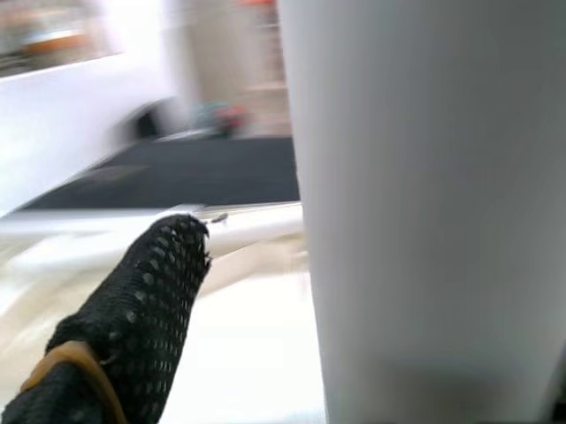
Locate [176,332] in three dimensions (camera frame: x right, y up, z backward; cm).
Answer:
(-2.2, -2.5, -7.1)

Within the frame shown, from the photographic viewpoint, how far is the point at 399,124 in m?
0.034

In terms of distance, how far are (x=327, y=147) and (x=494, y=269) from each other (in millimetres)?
24

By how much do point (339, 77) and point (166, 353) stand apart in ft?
0.192

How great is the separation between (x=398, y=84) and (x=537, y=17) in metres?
0.012

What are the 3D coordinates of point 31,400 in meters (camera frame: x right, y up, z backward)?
(-0.040, -0.029, -0.054)

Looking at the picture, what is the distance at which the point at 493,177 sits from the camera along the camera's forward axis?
35 millimetres

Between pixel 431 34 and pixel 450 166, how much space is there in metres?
0.012

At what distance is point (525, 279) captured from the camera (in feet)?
0.135

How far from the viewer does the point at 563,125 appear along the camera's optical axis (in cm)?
4.1

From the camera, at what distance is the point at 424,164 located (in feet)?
0.113

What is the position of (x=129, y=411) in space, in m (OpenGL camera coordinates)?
(-0.027, -0.035, -0.060)

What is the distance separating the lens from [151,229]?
0.086m

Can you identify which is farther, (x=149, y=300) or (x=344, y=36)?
(x=149, y=300)

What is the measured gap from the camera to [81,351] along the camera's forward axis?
0.058 meters

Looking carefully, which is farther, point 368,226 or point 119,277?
point 119,277

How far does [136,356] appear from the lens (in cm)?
6.1

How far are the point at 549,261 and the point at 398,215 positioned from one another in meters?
0.018

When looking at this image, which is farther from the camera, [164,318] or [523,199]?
[164,318]

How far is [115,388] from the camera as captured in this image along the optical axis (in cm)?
5.9
